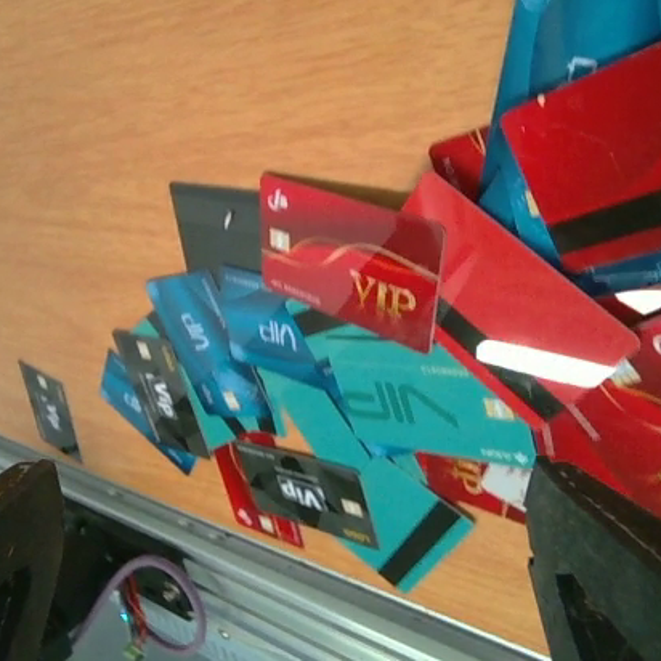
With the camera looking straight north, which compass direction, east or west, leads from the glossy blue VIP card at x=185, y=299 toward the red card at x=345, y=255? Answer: east
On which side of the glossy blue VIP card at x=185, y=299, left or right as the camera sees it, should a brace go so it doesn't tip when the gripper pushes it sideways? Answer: left
